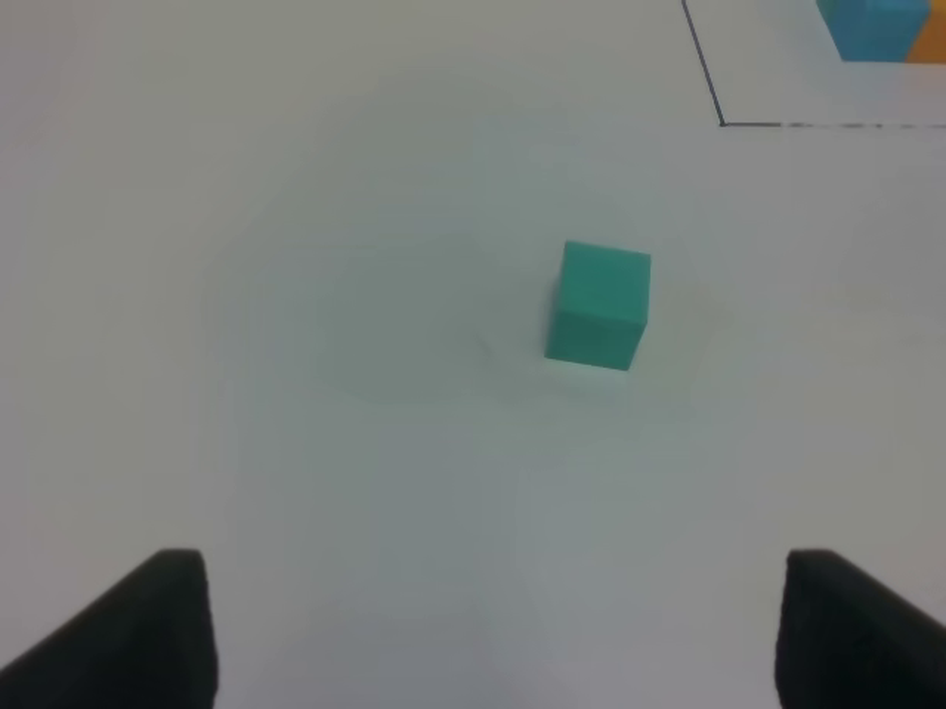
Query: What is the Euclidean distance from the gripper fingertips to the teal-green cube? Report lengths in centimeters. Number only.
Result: 27.2
